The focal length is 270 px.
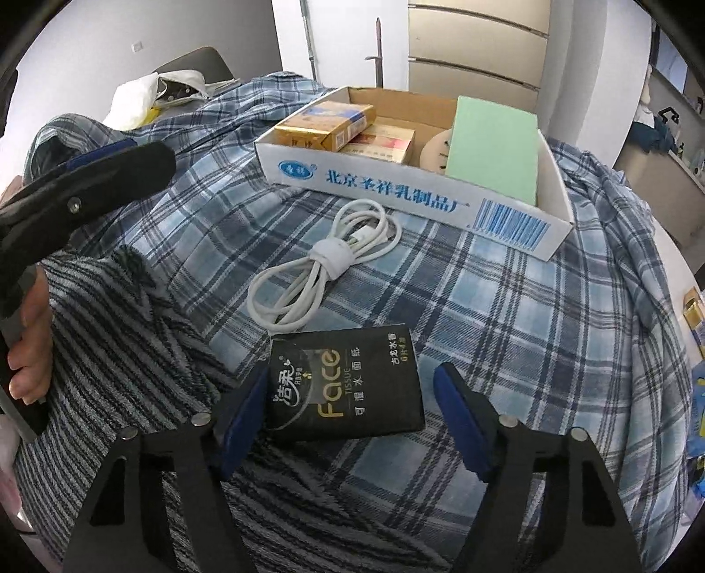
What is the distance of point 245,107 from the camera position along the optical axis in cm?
31.4

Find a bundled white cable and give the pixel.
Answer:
[320,265]

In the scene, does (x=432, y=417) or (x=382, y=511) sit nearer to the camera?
(x=382, y=511)

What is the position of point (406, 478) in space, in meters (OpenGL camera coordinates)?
(0.024, -0.082, -0.099)

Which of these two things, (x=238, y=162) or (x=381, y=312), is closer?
(x=381, y=312)

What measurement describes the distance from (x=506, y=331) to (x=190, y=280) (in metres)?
0.199

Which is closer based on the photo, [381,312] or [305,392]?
[305,392]

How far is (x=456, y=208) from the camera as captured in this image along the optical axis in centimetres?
16.0

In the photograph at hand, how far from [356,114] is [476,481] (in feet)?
0.863

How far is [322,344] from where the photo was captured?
11.2cm

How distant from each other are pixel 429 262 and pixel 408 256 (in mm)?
14

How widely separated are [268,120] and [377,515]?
0.405 m

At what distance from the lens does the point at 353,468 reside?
10.2cm

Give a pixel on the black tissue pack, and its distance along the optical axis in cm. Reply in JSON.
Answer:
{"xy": [346, 387], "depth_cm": 10.2}

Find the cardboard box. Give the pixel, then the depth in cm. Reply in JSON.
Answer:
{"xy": [397, 193], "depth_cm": 17.1}

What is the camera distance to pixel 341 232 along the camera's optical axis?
16.8 centimetres

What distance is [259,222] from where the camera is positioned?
0.617ft

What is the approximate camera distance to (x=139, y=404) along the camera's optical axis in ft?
0.306

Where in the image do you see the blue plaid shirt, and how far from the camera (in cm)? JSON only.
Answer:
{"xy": [507, 317], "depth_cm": 13.9}

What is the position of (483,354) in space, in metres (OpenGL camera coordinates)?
(0.069, -0.032, -0.128)

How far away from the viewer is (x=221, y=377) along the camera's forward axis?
11.5 cm
